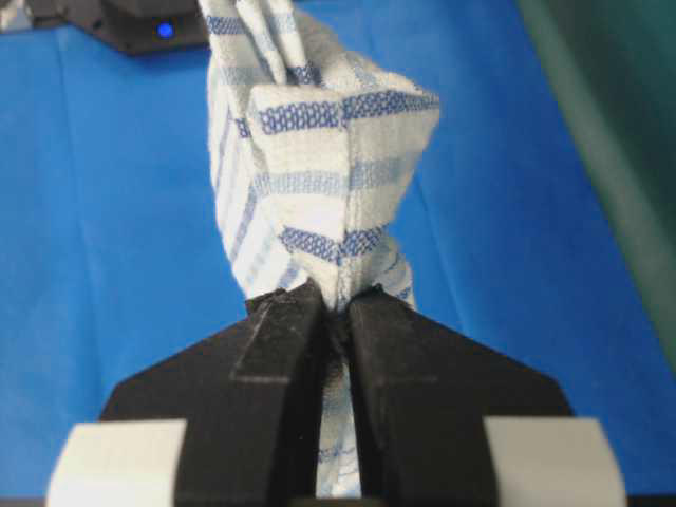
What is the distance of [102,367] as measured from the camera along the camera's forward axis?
1.647 feet

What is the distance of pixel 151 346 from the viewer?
0.510 meters

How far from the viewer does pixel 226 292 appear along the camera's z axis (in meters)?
0.531

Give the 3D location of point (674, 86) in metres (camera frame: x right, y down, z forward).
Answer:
(0.262, -0.137, 0.527)

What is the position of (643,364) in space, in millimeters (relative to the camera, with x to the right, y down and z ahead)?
(242, 79, 537)

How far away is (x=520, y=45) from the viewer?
2.115ft

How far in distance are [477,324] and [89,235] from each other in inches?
12.33

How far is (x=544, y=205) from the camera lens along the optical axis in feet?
1.913

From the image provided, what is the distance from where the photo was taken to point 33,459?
1.557 ft

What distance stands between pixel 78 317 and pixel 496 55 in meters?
0.433

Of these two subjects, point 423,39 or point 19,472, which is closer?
point 19,472

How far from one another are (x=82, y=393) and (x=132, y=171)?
18.3 cm

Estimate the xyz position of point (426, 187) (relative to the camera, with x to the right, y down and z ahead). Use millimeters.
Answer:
(78, -64, 580)

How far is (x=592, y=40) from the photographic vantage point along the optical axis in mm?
613

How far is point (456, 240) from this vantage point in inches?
22.20

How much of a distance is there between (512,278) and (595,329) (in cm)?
7.5

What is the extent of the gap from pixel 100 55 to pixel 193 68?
0.269 feet

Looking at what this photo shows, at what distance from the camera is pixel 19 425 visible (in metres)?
0.482

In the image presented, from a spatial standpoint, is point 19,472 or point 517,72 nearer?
point 19,472

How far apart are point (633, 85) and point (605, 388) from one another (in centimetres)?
25.1
